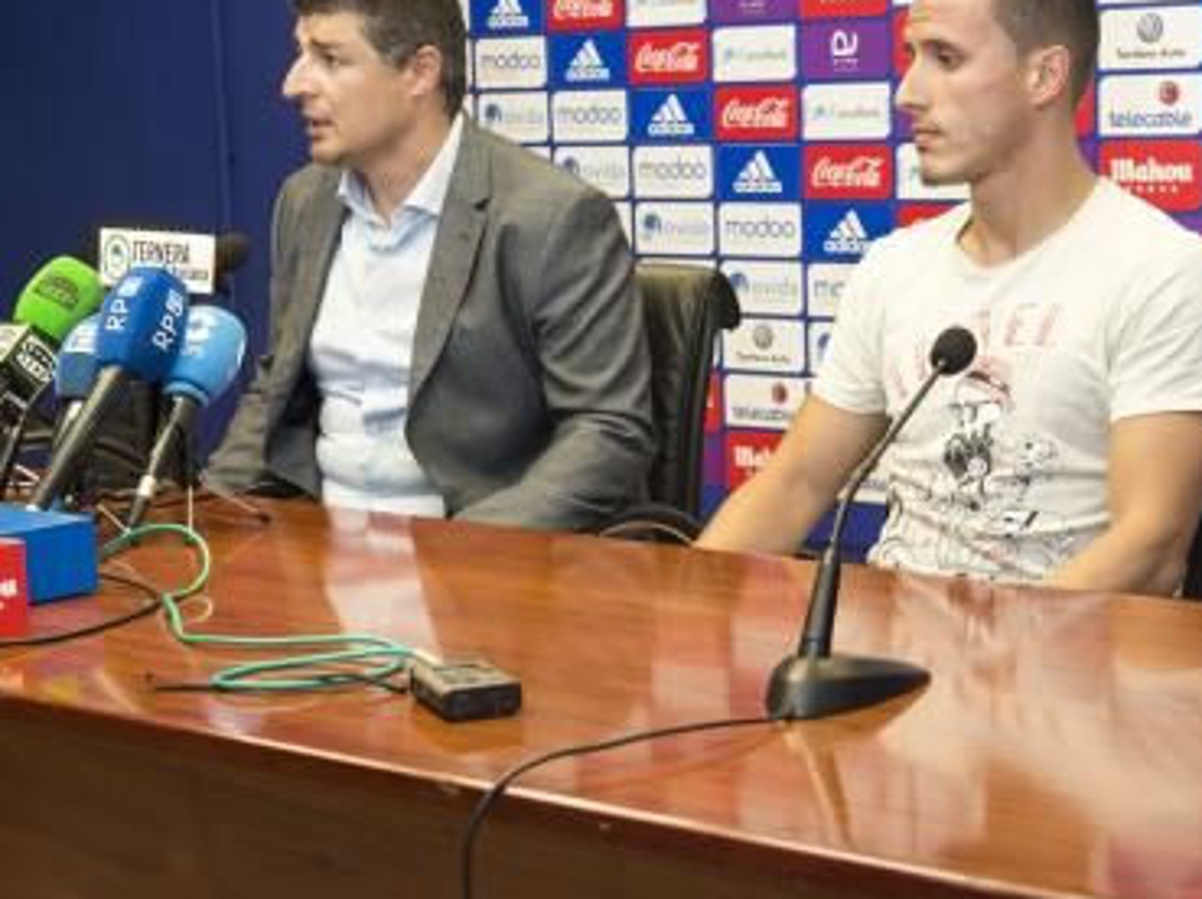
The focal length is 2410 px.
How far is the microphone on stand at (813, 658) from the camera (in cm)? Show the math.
Edges: (965, 327), (815, 721)
Physical span ≈ 26.9 cm
Span in the image = √((965 − 815)² + (721 − 327)²) = 422 px
Depth = focal length × physical span ÷ span in the image = 2410 × 26.9 ÷ 422 = 153.6 cm
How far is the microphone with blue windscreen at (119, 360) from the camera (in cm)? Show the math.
Edges: (140, 265), (54, 503)
Physical span ≈ 22.4 cm
Span in the image = √((140 − 54)² + (503 − 265)²) = 253 px
Depth = focal length × physical span ÷ span in the image = 2410 × 22.4 ÷ 253 = 213.4 cm
